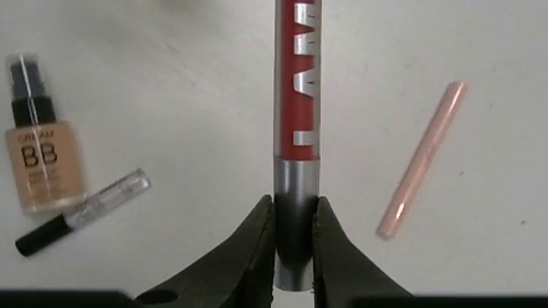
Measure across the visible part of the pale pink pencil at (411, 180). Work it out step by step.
True span ~ 13.6 cm
Edges: (383, 238), (461, 82)
Span in the image = sqrt((461 - 383)**2 + (238 - 82)**2) = 174 px
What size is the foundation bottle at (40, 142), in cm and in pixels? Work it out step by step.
True span ~ 9.7 cm
Edges: (22, 55), (55, 209)
Span in the image = sqrt((55 - 22)**2 + (209 - 55)**2) = 157 px
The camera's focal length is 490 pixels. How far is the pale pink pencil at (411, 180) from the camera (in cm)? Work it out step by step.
Depth = focal length * true span / span in the image = 490 * 13.6 / 174 = 38.3 cm
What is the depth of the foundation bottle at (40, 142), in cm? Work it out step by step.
Depth = focal length * true span / span in the image = 490 * 9.7 / 157 = 30.3 cm
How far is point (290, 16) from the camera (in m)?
0.140
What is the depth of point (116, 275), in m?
0.331
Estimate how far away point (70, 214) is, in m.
0.314
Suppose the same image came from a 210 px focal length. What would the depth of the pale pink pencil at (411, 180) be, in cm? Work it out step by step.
Depth = focal length * true span / span in the image = 210 * 13.6 / 174 = 16.4 cm
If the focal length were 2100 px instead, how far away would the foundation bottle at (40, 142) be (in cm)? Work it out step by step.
Depth = focal length * true span / span in the image = 2100 * 9.7 / 157 = 129.7 cm
